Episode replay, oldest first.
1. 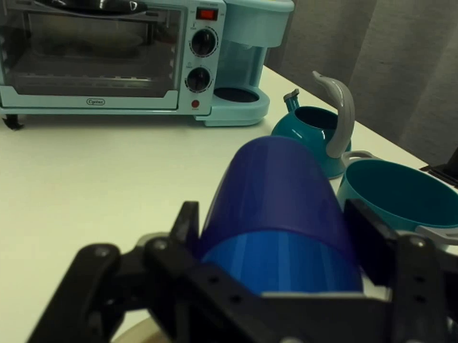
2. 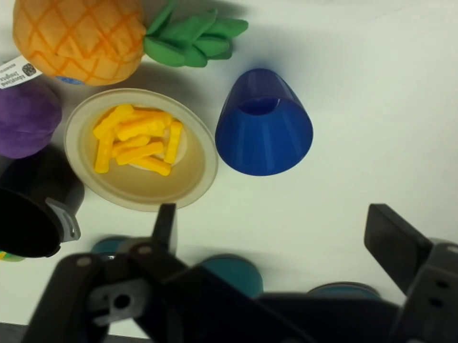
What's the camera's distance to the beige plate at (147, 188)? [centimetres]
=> Approximately 39.6 cm.
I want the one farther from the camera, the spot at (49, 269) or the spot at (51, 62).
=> The spot at (49, 269).
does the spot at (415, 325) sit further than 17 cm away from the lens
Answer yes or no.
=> No.
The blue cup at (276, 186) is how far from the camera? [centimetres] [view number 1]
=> Approximately 15.1 cm.
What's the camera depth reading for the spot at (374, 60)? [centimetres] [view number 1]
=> Approximately 98.9 cm.
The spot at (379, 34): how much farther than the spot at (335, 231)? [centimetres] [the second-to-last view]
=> Approximately 82.8 cm.
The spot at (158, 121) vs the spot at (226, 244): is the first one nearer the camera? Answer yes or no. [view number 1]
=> No.
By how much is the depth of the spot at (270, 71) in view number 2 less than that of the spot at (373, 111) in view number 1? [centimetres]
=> 68.1 cm.
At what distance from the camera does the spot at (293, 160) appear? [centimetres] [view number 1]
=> Approximately 17.3 cm.
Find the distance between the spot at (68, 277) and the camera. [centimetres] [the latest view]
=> Approximately 9.7 cm.
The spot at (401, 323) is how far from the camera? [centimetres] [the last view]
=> Approximately 7.8 cm.
